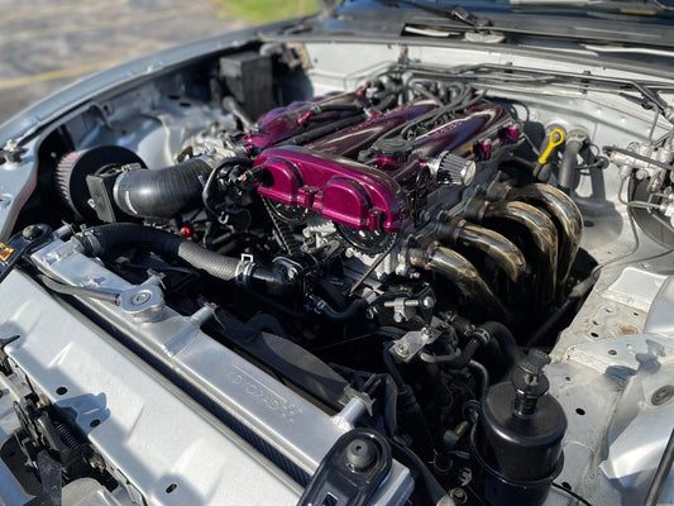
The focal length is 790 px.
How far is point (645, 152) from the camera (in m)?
1.194
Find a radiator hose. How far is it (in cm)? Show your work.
Position in the image: (176, 251)
Endpoints: (75, 235), (287, 281)
Apparent size = sqrt((287 - 75)^2 + (281 - 235)^2) = 217 px
Real size: about 31.7 cm
Distance = focal length * real size / apparent size = 790 * 31.7 / 217 = 115.4 cm
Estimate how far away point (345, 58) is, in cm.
165.1
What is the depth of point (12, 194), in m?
1.249
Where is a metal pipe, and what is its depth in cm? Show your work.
Position in the image: (538, 235)
Endpoints: (503, 201), (555, 292)
Apparent size = sqrt((555 - 503)^2 + (292 - 201)^2) = 105 px
Real size: about 17.1 cm
Distance = focal length * real size / apparent size = 790 * 17.1 / 105 = 128.7 cm
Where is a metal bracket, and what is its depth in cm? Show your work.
Position in the image: (412, 343)
Endpoints: (392, 354), (436, 329)
Apparent size = sqrt((436 - 392)^2 + (354 - 329)^2) = 51 px
Real size: about 6.7 cm
Distance = focal length * real size / apparent size = 790 * 6.7 / 51 = 103.8 cm
